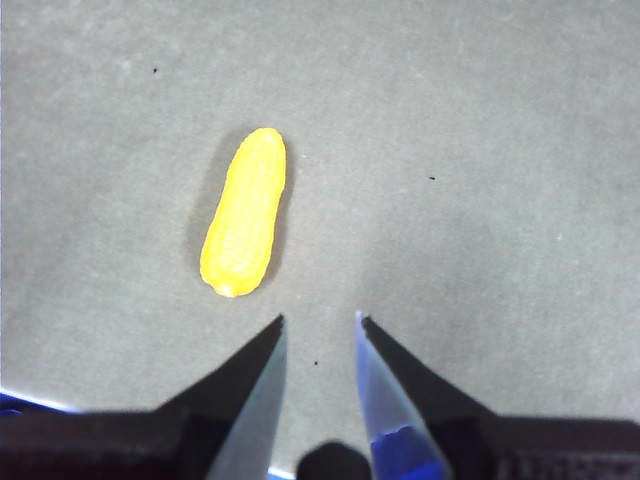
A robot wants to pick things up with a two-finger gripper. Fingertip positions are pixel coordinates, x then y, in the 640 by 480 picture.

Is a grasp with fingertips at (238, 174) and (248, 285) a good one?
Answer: No

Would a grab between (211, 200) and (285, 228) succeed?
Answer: Yes

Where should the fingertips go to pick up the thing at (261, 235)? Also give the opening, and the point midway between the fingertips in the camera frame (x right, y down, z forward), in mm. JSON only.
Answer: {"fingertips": [[206, 201], [288, 223]], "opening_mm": 62, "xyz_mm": [-59, -19, 333]}

